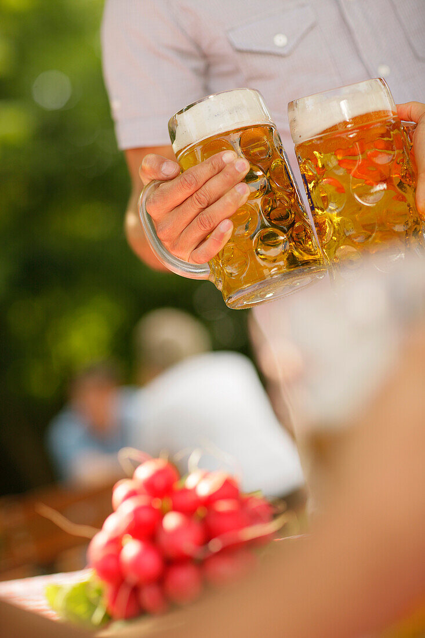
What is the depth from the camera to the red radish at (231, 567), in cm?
91.6
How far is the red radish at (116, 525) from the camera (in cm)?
105.4
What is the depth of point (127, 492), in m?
1.125
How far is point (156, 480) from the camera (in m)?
1.127
